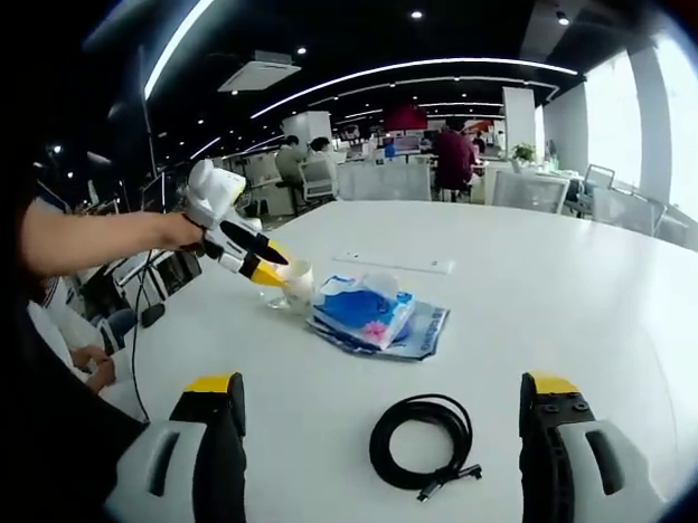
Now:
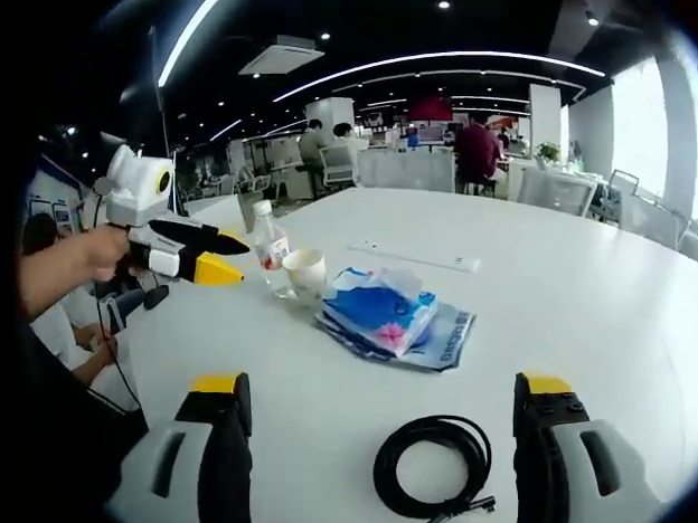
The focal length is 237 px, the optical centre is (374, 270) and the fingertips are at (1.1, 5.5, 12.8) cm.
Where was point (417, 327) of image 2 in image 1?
[397, 323]
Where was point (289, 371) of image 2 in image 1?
[285, 370]
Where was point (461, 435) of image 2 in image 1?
[443, 412]
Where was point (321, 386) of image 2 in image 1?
[316, 380]
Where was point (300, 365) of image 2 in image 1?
[295, 365]
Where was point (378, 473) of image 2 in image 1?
[373, 450]
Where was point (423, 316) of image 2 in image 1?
[402, 313]
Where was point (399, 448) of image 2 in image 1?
[391, 428]
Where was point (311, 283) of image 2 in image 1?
[301, 292]
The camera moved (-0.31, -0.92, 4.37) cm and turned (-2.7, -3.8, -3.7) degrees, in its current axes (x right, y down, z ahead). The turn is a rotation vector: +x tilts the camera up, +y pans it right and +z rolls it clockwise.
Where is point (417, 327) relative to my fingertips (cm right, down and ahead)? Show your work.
In image 1: (397, 323)
Lens distortion: too large to triangulate
Estimated depth ~ 28.2 cm
Right of the camera ~ 5.3 cm
Down from the camera ~ 7.0 cm
Offset = (right, down, depth) - fingertips = (5.3, 7.0, 28.2) - (1.1, 5.5, 12.8) = (4.2, 1.5, 15.4) cm
Would closing now pinch that exact spot? no
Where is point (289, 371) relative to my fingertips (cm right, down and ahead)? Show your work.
In image 1: (285, 370)
Lens distortion: large, but it mostly cancels out here
Corrected for the turn = (285, 370) rotated by (2.7, 3.8, 3.7) degrees = (298, 350)
Parallax in y = 350 - 371 = -21 px
Pixels from centre = 350 - 270 = 80 px
Depth = (focal length * move down - pixels from centre * move ahead) / parallax = (237 * (-0.92) - 80 * 4.37) / (-21) = (-218.04 - 349.6) / (-21) = -567.64 / (-21) = 27.0 cm
Right of the camera ~ -10.9 cm
Down from the camera ~ 12.9 cm
Offset = (right, down, depth) - fingertips = (-10.9, 12.9, 27.0) - (1.1, 5.5, 12.8) = (-12.0, 7.4, 14.2) cm
Would closing now pinch that exact spot? no
